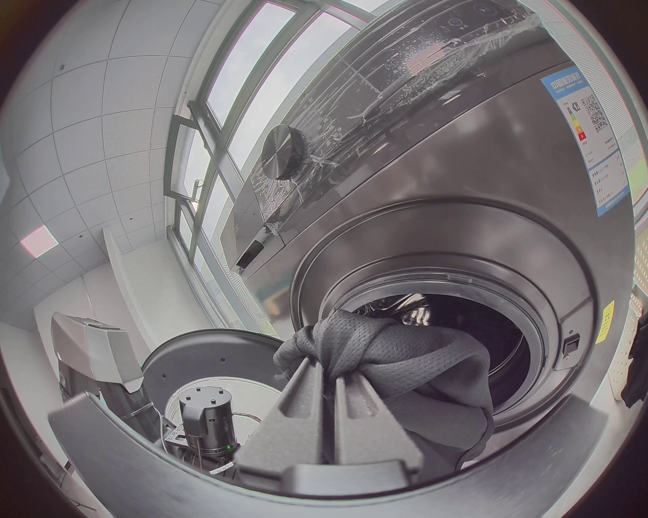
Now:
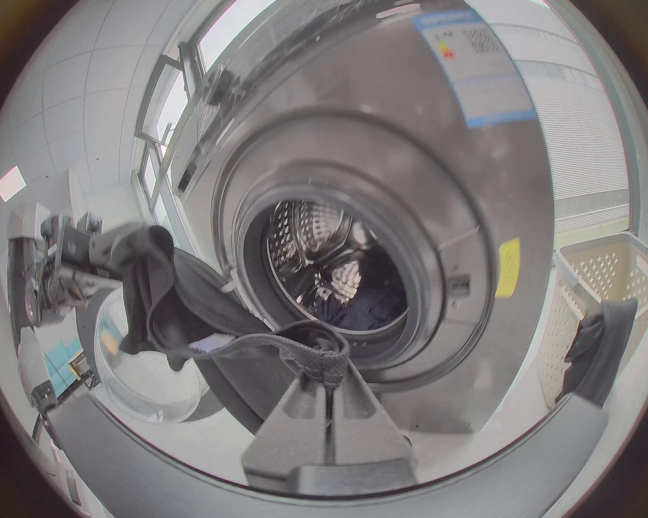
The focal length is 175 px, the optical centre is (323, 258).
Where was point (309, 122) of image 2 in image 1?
[444, 207]
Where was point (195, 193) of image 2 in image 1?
[264, 272]
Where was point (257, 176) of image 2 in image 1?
[360, 263]
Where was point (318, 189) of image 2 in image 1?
[457, 284]
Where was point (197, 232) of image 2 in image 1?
[268, 308]
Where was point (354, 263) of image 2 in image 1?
[429, 305]
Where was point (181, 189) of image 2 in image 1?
[242, 266]
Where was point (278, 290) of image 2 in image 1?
hidden
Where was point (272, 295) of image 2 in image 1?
hidden
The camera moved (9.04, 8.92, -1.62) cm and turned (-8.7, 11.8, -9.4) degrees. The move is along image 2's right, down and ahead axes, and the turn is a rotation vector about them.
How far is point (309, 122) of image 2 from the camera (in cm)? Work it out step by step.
In image 1: (444, 207)
Lens distortion: too large to triangulate
Depth by eye ≈ 14.5 cm
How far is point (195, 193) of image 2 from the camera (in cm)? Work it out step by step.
In image 1: (264, 272)
Lens distortion: too large to triangulate
Depth by eye ≈ 28.7 cm
